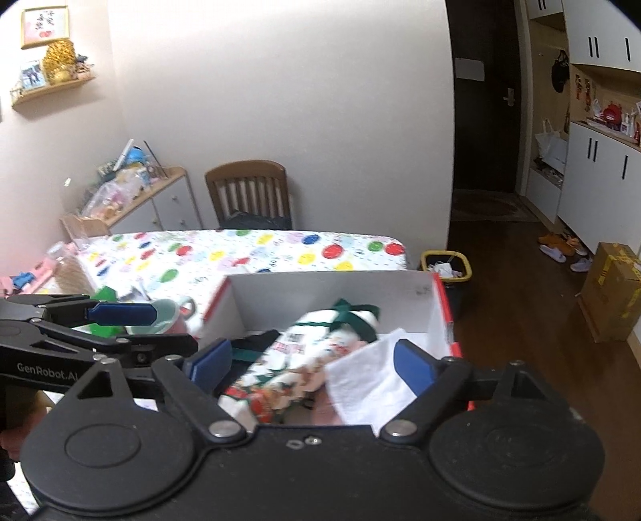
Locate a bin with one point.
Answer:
(445, 269)

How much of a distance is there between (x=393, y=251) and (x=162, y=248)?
58.4 centimetres

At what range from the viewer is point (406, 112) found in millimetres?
1047

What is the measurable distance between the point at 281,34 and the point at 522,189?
8.470 feet

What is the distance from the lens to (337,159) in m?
1.224

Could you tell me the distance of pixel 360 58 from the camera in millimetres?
947

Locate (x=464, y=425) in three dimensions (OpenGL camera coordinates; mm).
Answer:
(33, -33, -53)

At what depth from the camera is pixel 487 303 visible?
4.622ft

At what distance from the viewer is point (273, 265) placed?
0.594 metres

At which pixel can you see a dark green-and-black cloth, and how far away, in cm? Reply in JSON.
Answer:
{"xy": [248, 345], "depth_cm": 38.1}

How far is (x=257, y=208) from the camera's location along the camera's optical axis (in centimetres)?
140.3

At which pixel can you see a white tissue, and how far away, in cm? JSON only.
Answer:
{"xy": [369, 381], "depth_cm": 24.9}

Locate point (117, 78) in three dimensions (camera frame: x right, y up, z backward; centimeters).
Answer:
(-105.0, 103.9, -107.5)

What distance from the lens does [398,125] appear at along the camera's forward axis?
1.086 m

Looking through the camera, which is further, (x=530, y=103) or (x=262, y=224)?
(x=530, y=103)

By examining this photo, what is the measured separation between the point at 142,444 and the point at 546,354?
1.563 metres

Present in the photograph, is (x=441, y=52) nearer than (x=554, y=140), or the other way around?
(x=441, y=52)

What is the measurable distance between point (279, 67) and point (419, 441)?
4.333 feet

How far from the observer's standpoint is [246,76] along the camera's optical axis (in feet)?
3.464

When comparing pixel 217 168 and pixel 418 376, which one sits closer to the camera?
pixel 418 376

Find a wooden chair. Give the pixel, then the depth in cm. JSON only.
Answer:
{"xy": [248, 192], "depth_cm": 137.9}
